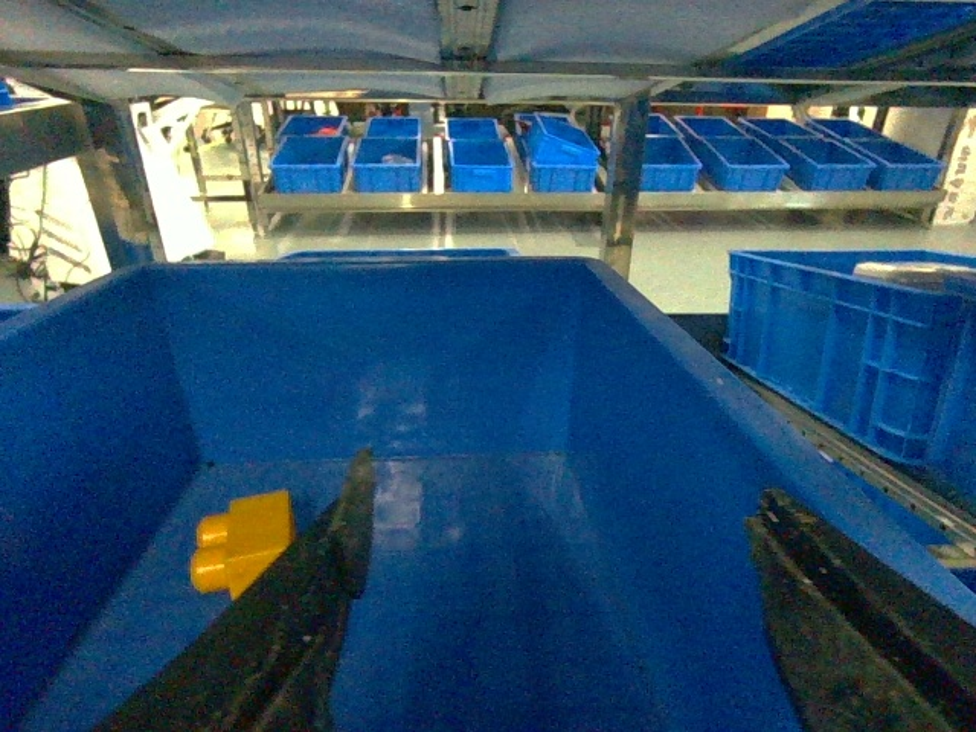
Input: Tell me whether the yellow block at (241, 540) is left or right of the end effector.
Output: Left
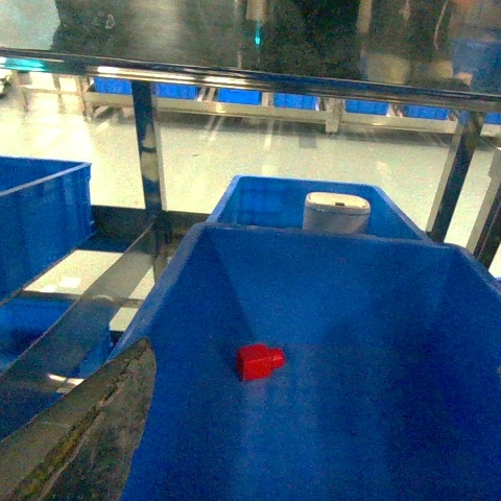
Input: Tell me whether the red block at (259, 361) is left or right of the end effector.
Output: Left
